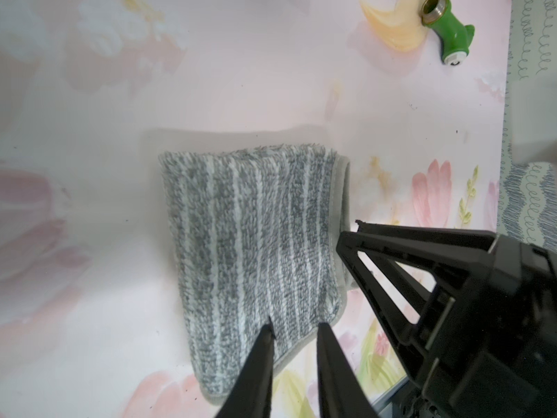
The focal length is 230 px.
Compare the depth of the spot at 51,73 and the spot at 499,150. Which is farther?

The spot at 499,150 sits farther back.

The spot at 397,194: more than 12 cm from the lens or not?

Yes.

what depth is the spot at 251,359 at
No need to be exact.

Roughly 8 cm.

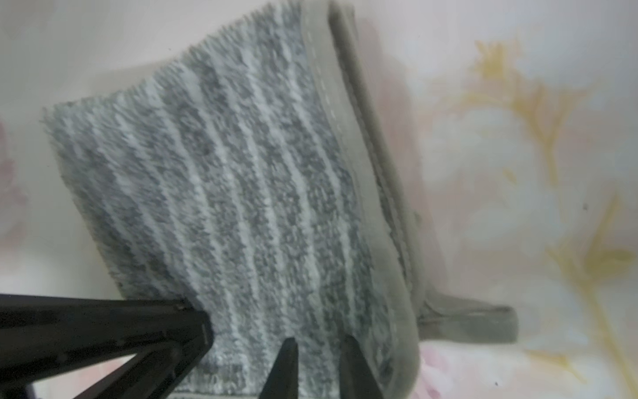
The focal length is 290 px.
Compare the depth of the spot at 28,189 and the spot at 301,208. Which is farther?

The spot at 28,189 sits farther back.

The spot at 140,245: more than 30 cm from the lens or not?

No.

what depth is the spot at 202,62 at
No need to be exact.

Roughly 10 cm.

